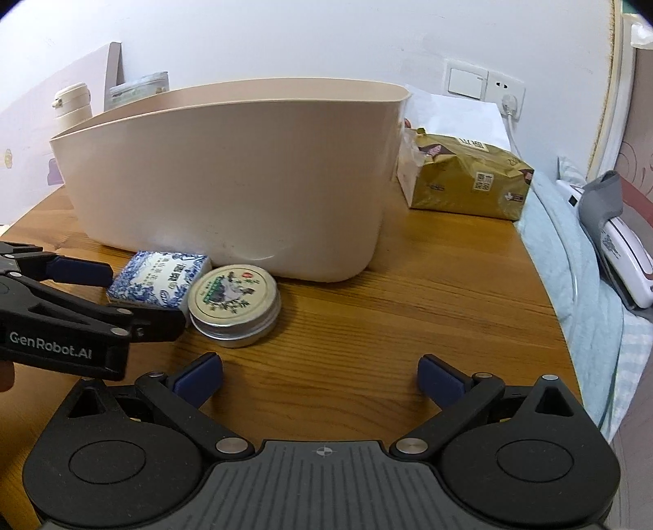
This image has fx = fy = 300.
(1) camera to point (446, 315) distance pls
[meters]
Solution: 0.184 m
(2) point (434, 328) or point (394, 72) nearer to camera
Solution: point (434, 328)
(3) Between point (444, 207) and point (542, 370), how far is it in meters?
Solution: 0.188 m
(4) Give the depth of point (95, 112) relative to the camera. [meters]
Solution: 0.522 m
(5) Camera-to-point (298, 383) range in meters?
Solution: 0.148 m
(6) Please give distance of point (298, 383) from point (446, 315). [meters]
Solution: 0.103 m
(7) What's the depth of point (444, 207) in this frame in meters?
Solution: 0.282 m
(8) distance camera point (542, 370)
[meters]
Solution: 0.150 m
